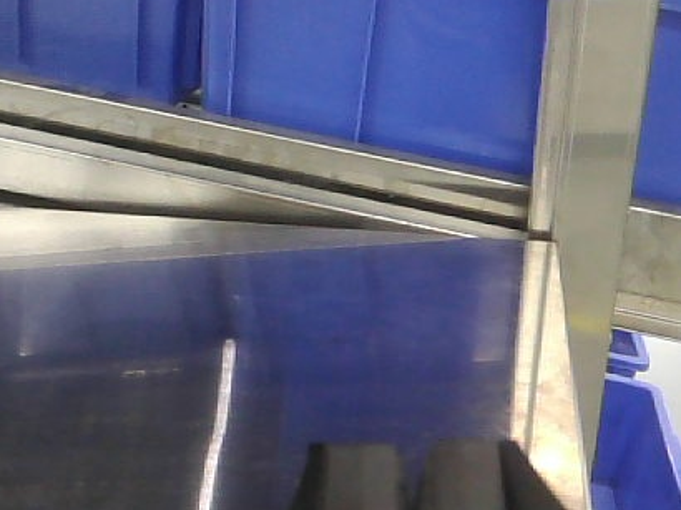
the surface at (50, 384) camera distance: 39 cm
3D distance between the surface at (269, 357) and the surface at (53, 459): 11 cm
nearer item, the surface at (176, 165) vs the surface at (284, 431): The surface at (284, 431)
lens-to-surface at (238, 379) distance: 39 cm
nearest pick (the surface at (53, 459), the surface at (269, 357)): The surface at (53, 459)
